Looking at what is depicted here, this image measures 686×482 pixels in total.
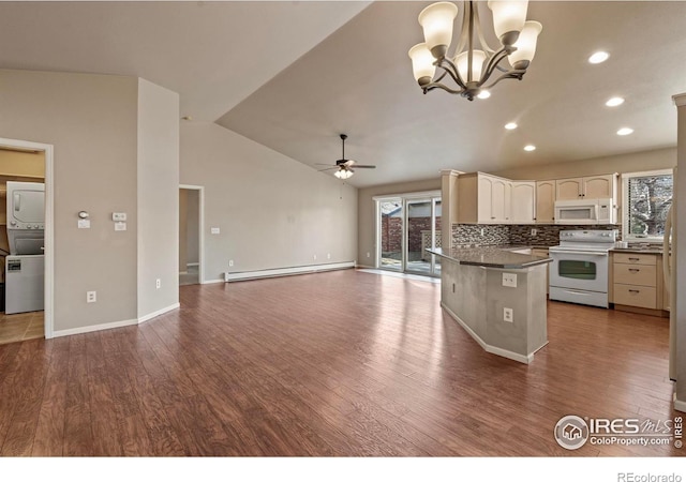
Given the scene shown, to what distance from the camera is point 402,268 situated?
8570 mm

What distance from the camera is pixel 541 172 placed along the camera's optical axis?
19.4ft

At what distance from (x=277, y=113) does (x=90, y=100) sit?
8.96 ft

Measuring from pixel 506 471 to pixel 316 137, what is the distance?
19.3ft

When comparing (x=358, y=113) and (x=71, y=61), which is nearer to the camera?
(x=71, y=61)

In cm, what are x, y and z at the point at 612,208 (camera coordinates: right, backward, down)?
(423, -492, -51)

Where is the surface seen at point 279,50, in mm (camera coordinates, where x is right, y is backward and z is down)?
(-765, -3758, -2281)

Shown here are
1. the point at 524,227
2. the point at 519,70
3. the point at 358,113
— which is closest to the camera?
the point at 519,70

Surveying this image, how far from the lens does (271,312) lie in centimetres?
448

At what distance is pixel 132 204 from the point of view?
3.80 metres

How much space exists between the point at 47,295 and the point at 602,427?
4967 millimetres

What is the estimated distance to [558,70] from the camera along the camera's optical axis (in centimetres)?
339

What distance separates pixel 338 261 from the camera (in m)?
9.10

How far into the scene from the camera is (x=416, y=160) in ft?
21.8

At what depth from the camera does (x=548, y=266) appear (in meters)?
5.30

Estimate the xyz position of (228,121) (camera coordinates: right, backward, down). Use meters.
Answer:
(-2.32, -6.37, -2.43)

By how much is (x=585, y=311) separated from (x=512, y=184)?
2438 millimetres

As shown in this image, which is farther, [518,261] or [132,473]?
[518,261]

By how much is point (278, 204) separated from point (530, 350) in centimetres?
617

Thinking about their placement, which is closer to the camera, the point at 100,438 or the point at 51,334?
the point at 100,438

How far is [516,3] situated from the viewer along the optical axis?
1.77 metres

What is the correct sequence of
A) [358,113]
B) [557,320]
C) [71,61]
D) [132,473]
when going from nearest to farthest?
[132,473] < [71,61] < [557,320] < [358,113]

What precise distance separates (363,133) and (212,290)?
4082mm
